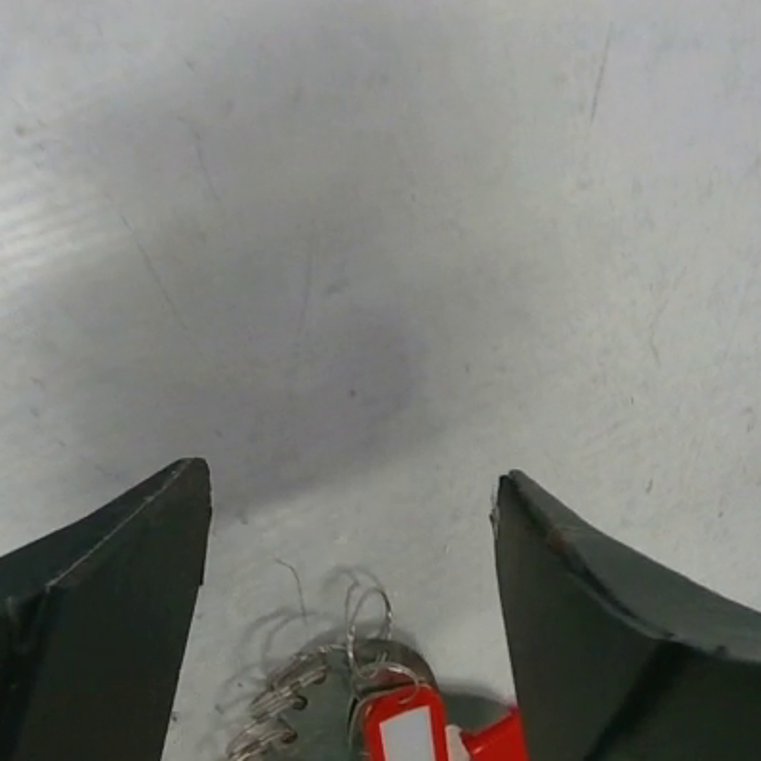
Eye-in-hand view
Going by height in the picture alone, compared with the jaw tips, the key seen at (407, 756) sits lower.
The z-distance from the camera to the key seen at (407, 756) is 21 centimetres.
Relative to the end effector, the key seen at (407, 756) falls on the right.
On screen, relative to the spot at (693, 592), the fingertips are higher.
